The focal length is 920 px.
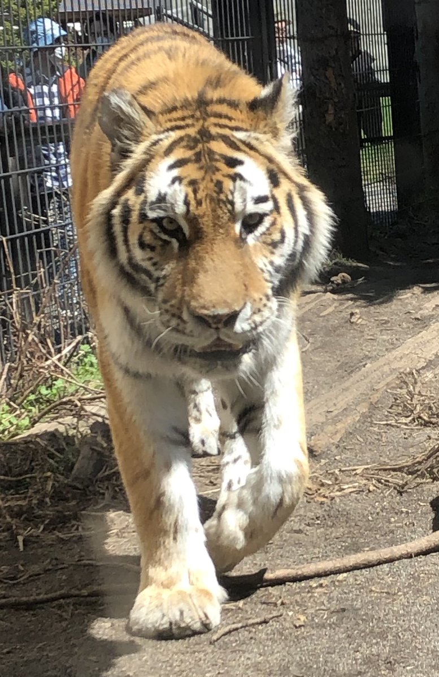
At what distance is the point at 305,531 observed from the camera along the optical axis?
3115 millimetres

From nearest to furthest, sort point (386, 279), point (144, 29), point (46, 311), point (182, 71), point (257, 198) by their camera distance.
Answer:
1. point (257, 198)
2. point (182, 71)
3. point (144, 29)
4. point (46, 311)
5. point (386, 279)

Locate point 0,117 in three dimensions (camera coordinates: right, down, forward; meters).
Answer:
(-1.16, -1.18, 4.91)

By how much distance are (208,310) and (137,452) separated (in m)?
0.62

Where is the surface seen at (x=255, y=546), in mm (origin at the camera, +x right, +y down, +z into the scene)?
(103, 607, 2680)

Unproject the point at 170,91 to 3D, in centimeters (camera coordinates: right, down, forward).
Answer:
(-15, -78, 289)

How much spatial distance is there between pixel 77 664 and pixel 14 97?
3.50 metres

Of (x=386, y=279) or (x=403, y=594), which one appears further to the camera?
(x=386, y=279)

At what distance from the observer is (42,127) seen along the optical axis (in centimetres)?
523

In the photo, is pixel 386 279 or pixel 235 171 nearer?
pixel 235 171

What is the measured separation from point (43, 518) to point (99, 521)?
0.72 ft

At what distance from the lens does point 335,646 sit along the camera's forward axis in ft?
7.63

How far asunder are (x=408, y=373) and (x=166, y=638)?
246 centimetres

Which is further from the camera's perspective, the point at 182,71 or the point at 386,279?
the point at 386,279

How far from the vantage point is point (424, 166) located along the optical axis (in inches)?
348

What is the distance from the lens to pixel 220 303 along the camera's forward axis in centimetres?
230

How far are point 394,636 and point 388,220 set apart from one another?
23.1 feet

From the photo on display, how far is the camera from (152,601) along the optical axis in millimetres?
2531

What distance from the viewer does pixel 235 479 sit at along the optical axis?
10.5ft

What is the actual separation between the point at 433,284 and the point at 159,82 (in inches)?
163

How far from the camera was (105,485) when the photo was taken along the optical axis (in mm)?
3701

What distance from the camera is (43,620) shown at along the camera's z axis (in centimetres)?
264

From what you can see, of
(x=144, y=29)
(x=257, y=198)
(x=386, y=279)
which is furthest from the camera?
(x=386, y=279)
